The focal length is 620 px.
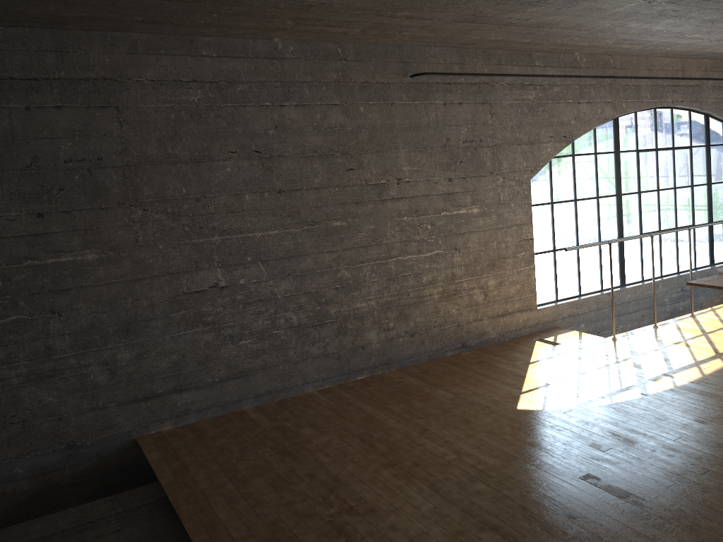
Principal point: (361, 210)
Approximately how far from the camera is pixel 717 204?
32719mm

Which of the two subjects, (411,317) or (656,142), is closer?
(411,317)

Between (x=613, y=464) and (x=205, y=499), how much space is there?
2.05 m

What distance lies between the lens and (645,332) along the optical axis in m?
5.40

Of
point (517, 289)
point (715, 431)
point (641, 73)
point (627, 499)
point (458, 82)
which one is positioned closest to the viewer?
point (627, 499)

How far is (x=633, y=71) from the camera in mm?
6219

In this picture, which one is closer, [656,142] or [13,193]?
[13,193]

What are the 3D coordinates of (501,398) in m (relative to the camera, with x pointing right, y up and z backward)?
(0.93, -1.25, -4.13)

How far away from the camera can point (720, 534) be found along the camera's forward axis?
2519 millimetres

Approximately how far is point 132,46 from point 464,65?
2.62 metres

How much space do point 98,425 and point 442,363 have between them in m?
2.52

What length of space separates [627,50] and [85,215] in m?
4.90

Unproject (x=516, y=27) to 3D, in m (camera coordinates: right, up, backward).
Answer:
(1.12, 1.32, -4.50)

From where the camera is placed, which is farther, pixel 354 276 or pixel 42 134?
pixel 354 276

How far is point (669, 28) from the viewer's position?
4.93m

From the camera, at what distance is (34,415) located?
3.62 metres

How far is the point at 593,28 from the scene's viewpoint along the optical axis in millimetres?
4721

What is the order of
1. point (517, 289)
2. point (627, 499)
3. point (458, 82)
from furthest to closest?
point (517, 289)
point (458, 82)
point (627, 499)

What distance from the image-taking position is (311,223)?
4484mm

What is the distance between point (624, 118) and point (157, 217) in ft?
119

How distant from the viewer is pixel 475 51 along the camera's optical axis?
205 inches

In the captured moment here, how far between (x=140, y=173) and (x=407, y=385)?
2351mm

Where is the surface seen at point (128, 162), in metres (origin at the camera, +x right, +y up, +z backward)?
(-1.44, 0.30, -3.85)
